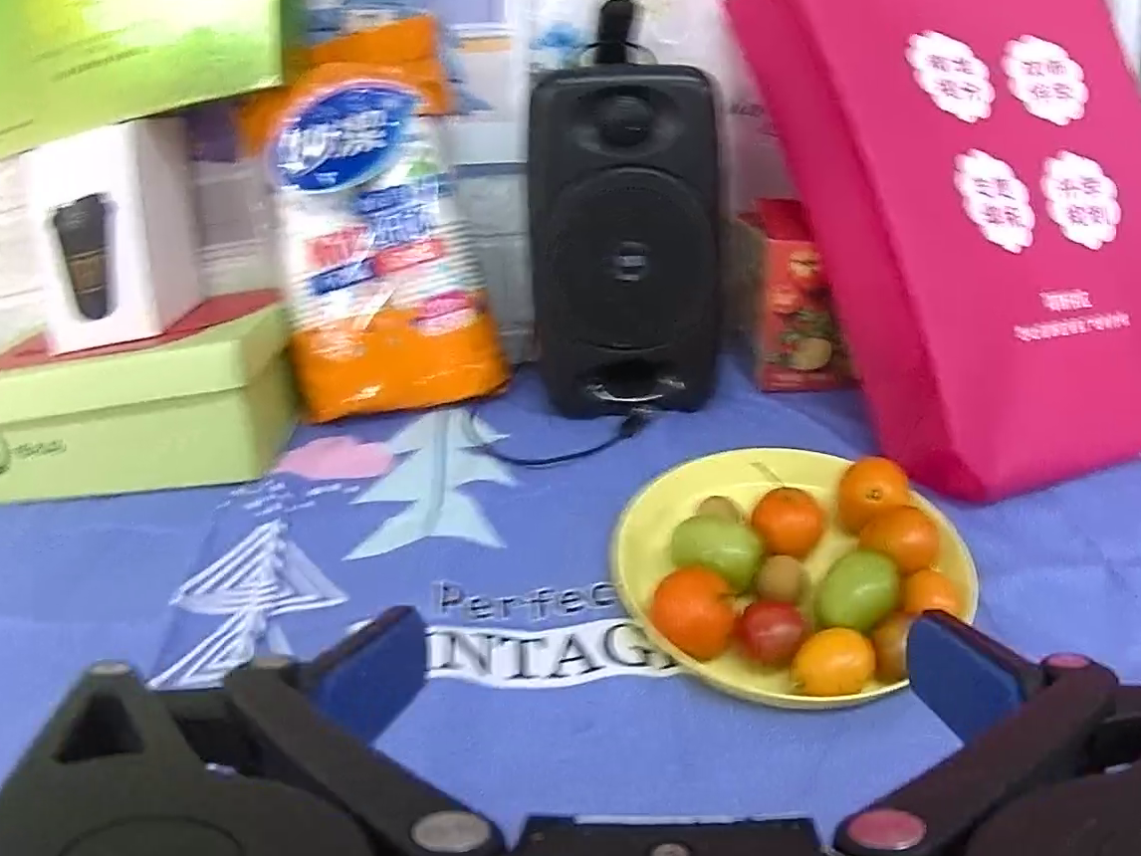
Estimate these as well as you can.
I'm about to grab the black speaker. How wide is it?
(A) 78 mm
(B) 119 mm
(C) 50 mm
(D) 33 mm

B

Which one is closer up, the blue cloth or the pink bag?
(A) the pink bag
(B) the blue cloth

B

dist the blue cloth at pixel (541, 670) to the black speaker at pixel (624, 148)?
(A) 205 mm
(B) 308 mm
(C) 461 mm

B

Range to the yellow plate?
(A) 379 mm
(B) 175 mm

A

